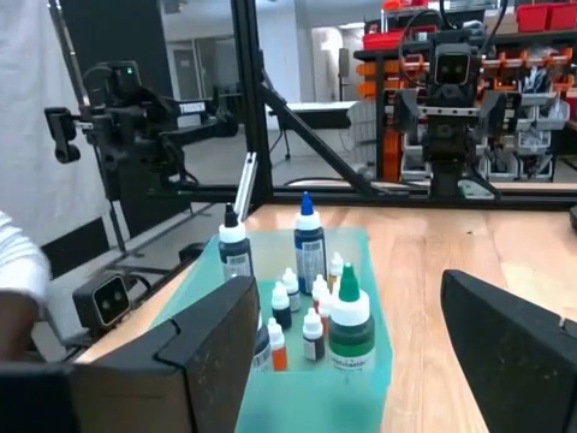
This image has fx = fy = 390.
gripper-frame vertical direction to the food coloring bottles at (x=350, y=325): down
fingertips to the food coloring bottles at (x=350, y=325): 16.2 centimetres
